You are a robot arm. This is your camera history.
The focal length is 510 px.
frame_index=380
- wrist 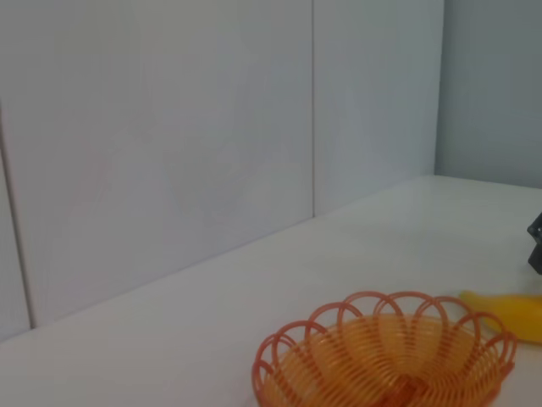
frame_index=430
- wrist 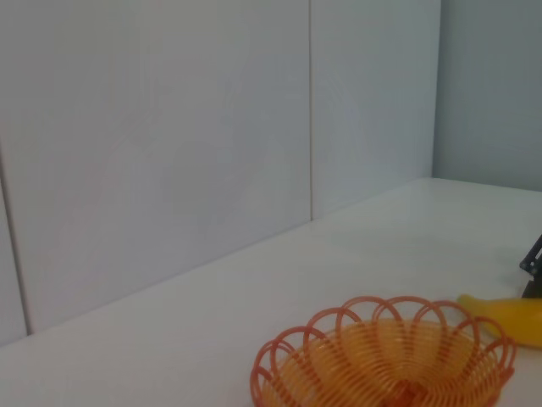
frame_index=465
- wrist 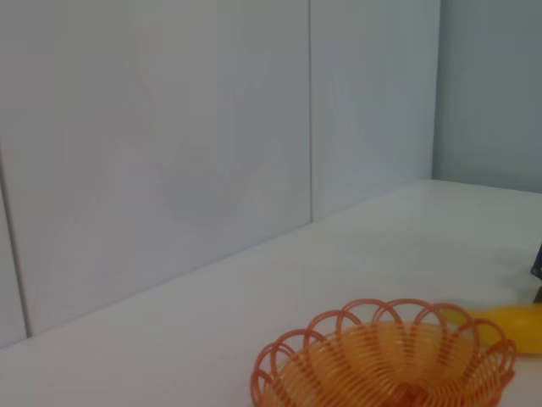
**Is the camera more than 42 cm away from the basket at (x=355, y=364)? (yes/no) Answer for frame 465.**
no

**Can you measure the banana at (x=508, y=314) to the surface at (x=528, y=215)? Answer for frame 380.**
34.1 cm

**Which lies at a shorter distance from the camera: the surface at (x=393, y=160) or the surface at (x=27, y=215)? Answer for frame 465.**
the surface at (x=27, y=215)

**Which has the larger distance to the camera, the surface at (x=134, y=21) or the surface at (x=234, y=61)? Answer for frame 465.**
the surface at (x=234, y=61)

